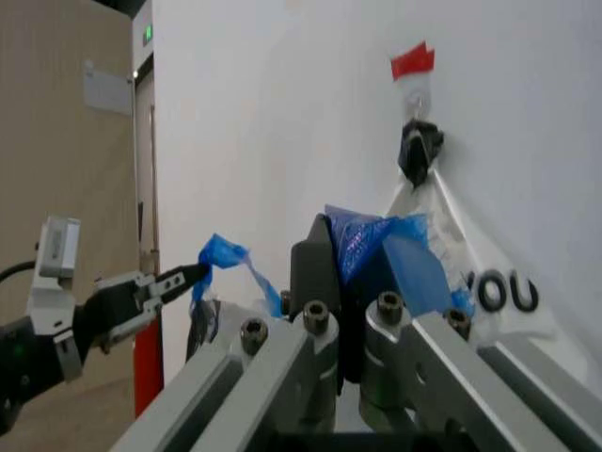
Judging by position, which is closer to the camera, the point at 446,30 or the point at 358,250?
the point at 358,250

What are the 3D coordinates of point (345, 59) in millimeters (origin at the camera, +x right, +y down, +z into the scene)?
(79, -208, 494)

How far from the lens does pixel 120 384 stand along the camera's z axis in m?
1.935

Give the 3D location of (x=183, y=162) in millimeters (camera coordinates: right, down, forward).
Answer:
(-306, -138, 824)

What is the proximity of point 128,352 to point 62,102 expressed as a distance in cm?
125.4

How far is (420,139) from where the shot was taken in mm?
396

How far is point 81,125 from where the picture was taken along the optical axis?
189.4cm

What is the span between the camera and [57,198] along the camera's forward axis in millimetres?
1780

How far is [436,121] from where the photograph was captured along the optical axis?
400mm

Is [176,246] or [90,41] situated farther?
[90,41]

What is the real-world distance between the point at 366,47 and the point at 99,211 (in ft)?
6.589

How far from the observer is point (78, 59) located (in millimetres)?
1916

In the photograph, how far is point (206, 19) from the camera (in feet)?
2.470

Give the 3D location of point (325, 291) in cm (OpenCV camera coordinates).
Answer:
(1.0, 1.6, 10.4)

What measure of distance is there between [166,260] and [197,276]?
0.602m

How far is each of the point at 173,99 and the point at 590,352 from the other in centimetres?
93.3

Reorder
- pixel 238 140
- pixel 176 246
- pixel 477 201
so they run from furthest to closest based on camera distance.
pixel 176 246 → pixel 238 140 → pixel 477 201

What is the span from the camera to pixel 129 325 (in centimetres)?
30.7

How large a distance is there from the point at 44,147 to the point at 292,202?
6.235 feet

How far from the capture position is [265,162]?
615mm

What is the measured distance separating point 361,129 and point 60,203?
1992 mm

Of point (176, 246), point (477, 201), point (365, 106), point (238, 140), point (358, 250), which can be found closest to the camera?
point (358, 250)
